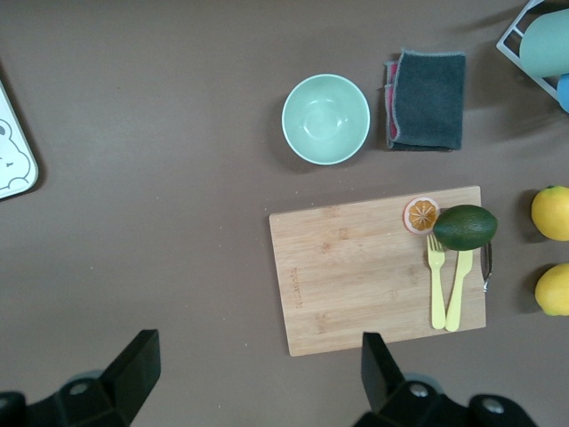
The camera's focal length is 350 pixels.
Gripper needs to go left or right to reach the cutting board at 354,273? right
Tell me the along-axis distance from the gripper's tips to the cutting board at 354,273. 37.2 cm
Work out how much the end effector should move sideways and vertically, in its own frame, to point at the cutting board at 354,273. right: 12.1 cm, down: 7.6 cm
